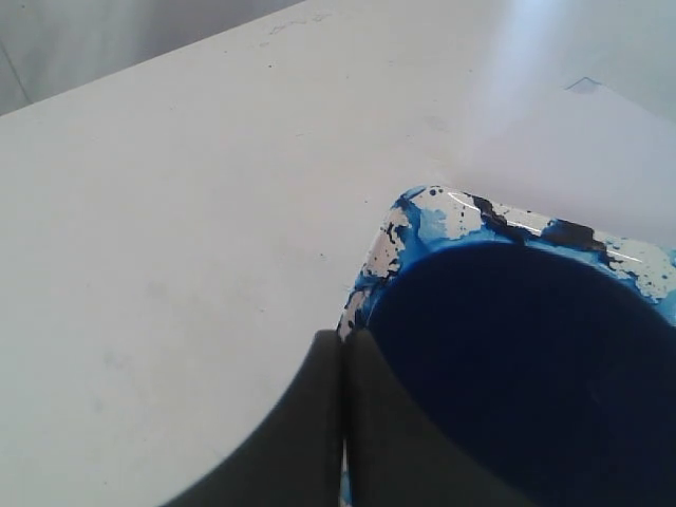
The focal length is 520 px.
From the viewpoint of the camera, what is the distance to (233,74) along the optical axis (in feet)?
1.499

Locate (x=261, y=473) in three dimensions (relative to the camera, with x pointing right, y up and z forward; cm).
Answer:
(-0.9, -3.0, 6.5)

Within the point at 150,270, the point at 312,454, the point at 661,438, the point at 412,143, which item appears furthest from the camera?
the point at 412,143

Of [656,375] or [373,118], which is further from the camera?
[373,118]

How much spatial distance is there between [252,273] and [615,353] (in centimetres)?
21.3

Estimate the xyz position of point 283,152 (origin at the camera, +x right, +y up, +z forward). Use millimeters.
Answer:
(-39, 60, 397)

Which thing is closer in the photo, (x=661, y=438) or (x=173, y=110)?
(x=661, y=438)

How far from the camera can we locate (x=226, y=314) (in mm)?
308

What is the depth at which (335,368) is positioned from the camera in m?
0.096

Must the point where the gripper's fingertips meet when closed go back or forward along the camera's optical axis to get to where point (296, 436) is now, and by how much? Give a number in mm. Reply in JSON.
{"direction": "back", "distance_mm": 45}

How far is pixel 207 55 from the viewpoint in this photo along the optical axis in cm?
47.3

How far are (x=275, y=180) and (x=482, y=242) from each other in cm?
15.2

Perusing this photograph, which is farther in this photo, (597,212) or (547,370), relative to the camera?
(597,212)

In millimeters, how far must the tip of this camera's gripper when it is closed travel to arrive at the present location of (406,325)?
181

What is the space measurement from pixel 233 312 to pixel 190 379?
0.149 ft

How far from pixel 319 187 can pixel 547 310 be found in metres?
0.171

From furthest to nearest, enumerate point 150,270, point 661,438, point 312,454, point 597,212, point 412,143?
point 412,143
point 597,212
point 150,270
point 661,438
point 312,454

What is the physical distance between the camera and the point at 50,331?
29.8 centimetres

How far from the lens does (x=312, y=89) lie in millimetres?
446

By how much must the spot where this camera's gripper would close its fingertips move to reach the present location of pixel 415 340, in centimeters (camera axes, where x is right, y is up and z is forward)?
(4.3, -2.9, 17.1)

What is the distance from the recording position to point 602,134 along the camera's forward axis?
1.358 feet

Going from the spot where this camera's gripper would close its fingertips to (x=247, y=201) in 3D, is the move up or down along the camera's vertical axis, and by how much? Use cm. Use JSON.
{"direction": "up", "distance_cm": 5.3}

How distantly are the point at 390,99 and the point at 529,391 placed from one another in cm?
25.9

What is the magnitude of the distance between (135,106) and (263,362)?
254 millimetres

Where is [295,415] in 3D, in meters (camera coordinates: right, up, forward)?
(-0.006, -0.029, 0.081)

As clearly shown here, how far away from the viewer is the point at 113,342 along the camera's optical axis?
0.295 m

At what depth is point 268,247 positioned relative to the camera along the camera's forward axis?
34.0 cm
